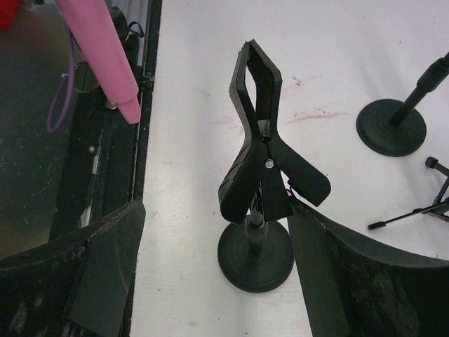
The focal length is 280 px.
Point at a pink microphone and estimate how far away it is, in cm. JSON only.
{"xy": [88, 17], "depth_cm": 20.4}
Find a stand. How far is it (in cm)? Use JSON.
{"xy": [391, 129], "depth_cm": 45.5}
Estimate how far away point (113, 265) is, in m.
0.11
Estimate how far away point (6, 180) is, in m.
0.48
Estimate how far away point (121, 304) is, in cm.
11.5
